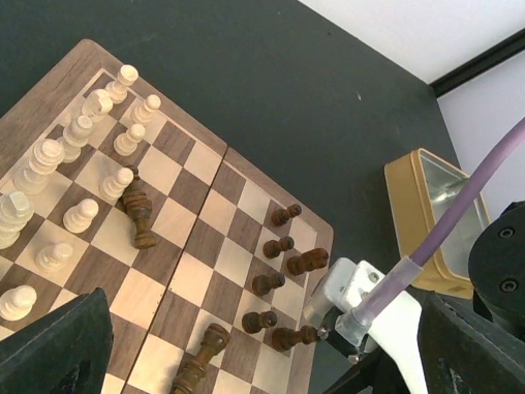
range to the board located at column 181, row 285 from gripper tips: 19.9 centimetres
jaw tips to the dark pawn located at column 273, row 247 forward along the tool axis: 20.8 centimetres
L/R offset from the jaws to the dark pawn located at column 273, row 247: right: 0.4 centimetres
